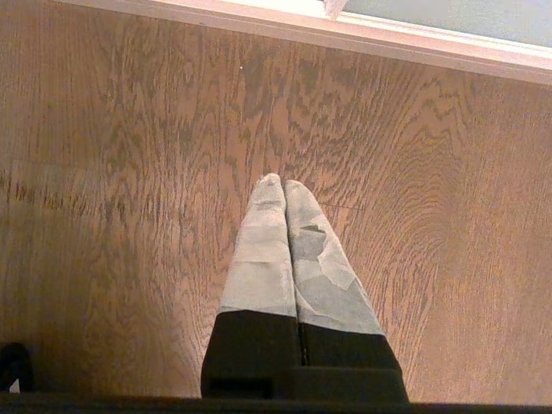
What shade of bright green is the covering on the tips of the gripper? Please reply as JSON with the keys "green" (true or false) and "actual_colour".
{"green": false, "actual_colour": "greyish white"}
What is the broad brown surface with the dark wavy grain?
A wood-grain surface
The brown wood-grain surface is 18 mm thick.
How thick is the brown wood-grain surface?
18 mm
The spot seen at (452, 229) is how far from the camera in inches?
23.4
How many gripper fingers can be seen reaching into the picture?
There are two gripper fingers.
